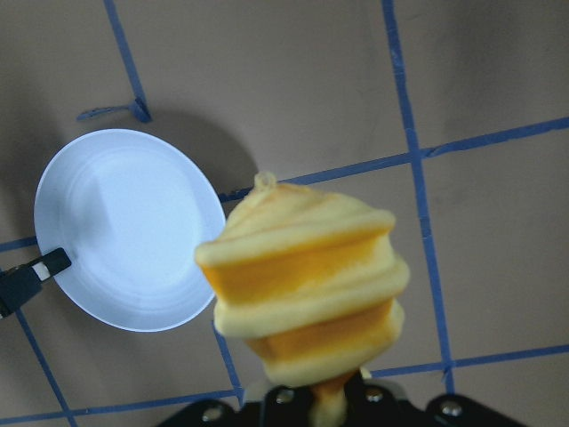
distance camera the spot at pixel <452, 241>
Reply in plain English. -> It's about 414 millimetres away.
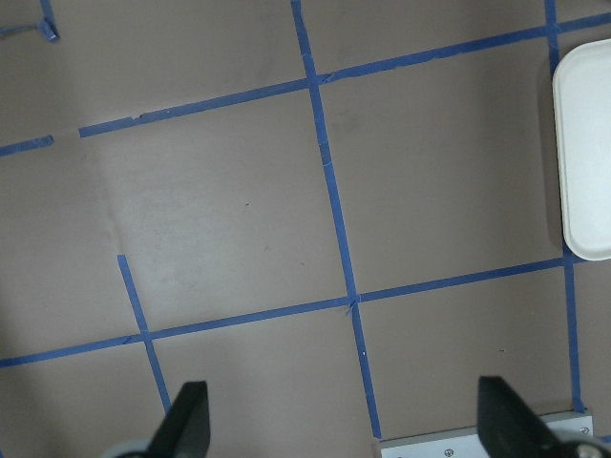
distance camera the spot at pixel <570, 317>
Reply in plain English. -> It's about 500 millimetres away.
